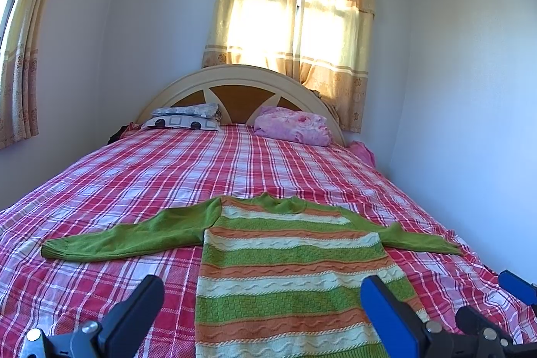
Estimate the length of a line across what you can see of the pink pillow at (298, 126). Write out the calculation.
Physical size ~ 56.9 cm
Edge pixels: (255, 119), (330, 132)
Size in pixels = sqrt((330 - 255)**2 + (132 - 119)**2) = 76 px
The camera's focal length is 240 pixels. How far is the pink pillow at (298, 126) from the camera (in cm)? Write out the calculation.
Distance from the camera = focal length * physical size / size in pixels = 240 * 56.9 / 76 = 179.7 cm
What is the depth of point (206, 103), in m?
1.86
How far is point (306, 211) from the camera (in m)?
0.66
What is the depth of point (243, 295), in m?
0.36
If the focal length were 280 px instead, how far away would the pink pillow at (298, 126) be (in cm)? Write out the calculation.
Distance from the camera = focal length * physical size / size in pixels = 280 * 56.9 / 76 = 209.6 cm
